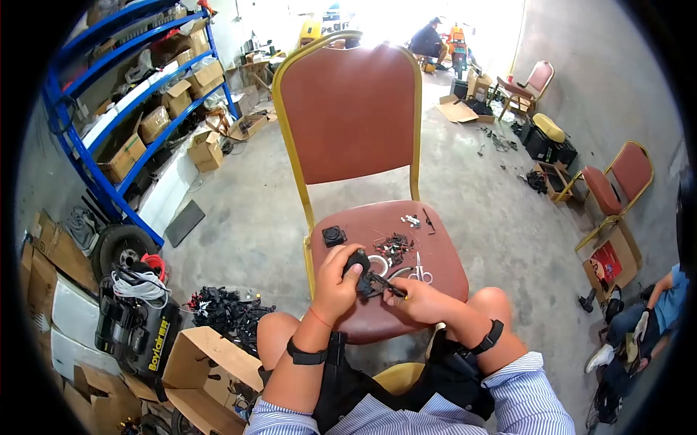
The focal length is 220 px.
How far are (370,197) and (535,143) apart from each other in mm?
1681

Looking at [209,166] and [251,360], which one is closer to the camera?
[251,360]

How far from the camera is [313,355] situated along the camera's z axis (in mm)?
319

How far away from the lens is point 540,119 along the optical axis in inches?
49.65

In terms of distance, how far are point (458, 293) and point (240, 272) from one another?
1.003 m

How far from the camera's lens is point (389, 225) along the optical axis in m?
0.625

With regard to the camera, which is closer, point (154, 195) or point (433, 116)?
point (154, 195)

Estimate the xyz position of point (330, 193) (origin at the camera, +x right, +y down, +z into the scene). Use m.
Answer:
(-0.135, -0.159, 1.266)

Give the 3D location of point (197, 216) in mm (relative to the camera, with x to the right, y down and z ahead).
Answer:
(-1077, -35, 1261)

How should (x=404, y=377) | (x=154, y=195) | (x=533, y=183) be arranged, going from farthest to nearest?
(x=533, y=183)
(x=154, y=195)
(x=404, y=377)

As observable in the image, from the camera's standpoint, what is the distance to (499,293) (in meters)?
0.422

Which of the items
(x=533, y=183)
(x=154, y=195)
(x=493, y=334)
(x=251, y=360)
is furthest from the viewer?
(x=533, y=183)

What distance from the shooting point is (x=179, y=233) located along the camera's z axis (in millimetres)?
1197

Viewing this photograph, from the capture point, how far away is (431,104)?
1934 millimetres

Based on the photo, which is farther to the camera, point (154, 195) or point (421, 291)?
point (154, 195)

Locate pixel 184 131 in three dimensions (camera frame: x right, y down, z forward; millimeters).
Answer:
(-1449, -773, 1383)

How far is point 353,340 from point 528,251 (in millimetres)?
1179

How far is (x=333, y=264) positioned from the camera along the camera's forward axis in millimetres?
351

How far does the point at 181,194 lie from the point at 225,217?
1.864ft

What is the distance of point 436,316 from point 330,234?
343mm

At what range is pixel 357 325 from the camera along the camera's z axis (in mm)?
467

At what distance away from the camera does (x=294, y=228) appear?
1.175 metres

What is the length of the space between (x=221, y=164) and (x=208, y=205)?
43.6 cm
